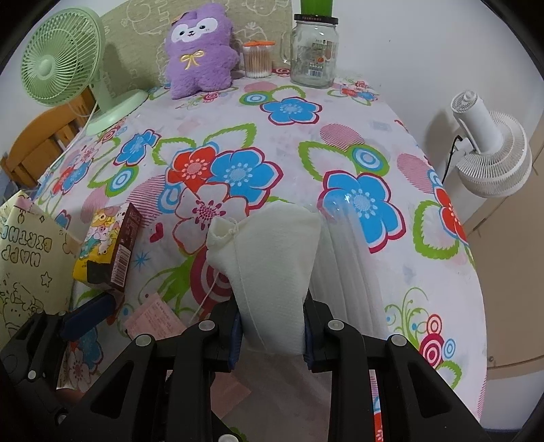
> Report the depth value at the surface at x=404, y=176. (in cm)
about 18.8 centimeters
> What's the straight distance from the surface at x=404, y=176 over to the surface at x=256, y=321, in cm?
about 20.8 centimeters
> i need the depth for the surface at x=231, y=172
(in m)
about 0.193 meters
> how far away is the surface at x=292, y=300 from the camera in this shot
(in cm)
about 8.3 centimeters
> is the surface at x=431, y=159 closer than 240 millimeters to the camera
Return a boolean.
false
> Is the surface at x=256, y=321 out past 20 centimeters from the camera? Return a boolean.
false
